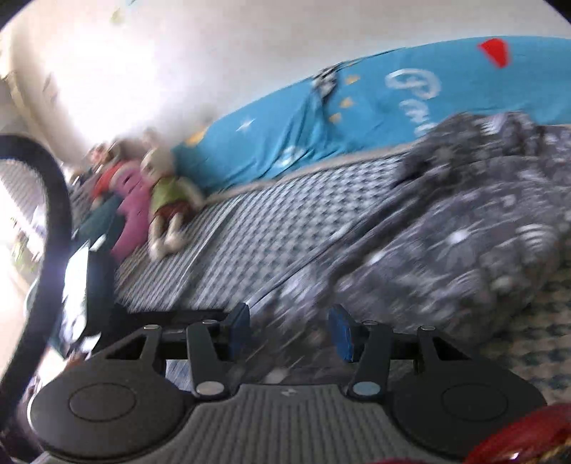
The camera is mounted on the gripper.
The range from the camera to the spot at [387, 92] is 15 inches.
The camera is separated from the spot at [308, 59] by 18 inches.
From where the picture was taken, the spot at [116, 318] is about 7 inches away.
